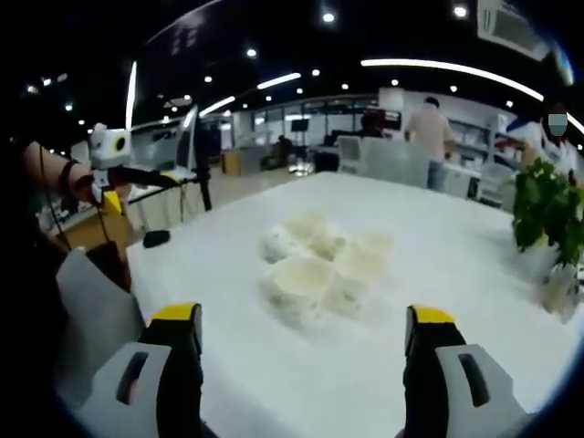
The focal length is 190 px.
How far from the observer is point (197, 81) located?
322.0cm

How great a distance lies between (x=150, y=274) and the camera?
339mm

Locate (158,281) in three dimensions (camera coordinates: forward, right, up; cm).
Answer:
(32.0, -30.7, -12.8)

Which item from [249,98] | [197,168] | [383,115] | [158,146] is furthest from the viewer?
[249,98]

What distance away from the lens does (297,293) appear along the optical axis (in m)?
0.211

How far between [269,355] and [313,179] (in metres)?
0.983

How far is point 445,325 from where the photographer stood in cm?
6.6

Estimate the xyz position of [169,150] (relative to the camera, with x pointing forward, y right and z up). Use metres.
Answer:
(4.414, -3.847, 2.107)

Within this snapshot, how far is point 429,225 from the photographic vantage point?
1.703 ft

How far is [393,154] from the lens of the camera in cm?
100.8

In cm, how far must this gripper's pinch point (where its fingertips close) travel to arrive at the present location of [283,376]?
14.2

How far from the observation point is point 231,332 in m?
0.235

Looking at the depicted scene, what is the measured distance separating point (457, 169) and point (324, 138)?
3849mm

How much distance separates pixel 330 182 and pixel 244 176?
4422 millimetres

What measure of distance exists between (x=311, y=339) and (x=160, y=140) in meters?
6.235

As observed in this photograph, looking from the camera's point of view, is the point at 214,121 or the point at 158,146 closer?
the point at 158,146

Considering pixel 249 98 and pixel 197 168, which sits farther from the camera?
pixel 249 98

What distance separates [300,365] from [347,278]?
0.127 m

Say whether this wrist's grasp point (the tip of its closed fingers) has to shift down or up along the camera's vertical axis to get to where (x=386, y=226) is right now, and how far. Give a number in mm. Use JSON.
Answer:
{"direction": "up", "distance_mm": 42}

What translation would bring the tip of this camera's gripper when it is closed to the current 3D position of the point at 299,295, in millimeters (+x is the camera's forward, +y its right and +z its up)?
(83, -13, -28)

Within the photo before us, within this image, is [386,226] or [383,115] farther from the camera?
[383,115]

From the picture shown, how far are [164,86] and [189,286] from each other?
16.587 feet

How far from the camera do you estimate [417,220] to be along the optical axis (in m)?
0.560

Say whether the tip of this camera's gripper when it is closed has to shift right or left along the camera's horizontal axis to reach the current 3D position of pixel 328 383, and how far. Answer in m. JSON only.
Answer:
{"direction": "right", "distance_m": 0.021}

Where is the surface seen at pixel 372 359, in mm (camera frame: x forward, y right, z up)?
(190, 91, -175)

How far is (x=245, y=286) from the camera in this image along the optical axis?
1.083 ft

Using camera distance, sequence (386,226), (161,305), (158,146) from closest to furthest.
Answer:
1. (161,305)
2. (386,226)
3. (158,146)
